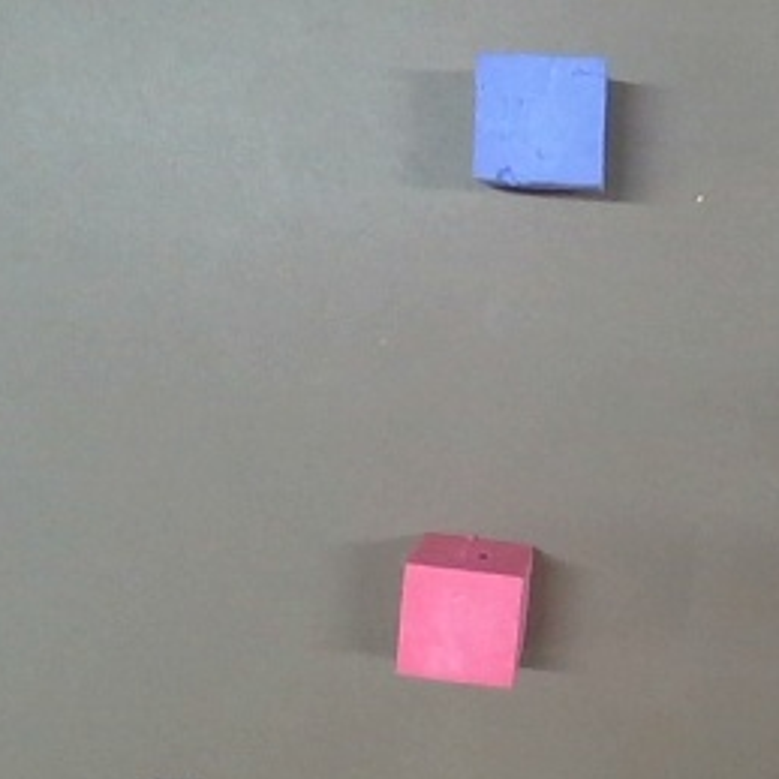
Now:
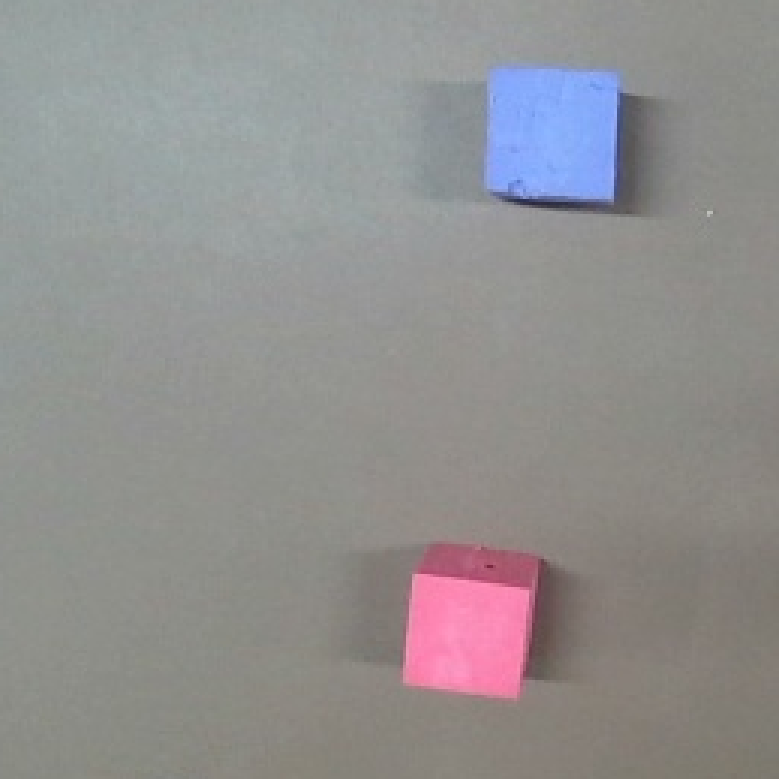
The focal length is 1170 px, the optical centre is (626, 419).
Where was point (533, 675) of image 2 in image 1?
[528, 665]
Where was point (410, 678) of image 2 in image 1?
[404, 669]
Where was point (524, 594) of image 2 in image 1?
[518, 583]
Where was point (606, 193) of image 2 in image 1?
[595, 180]
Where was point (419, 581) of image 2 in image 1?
[412, 572]
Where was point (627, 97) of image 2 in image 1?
[615, 84]
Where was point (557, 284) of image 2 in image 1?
[548, 272]
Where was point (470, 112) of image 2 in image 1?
[459, 101]
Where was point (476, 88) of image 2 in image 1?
[464, 76]
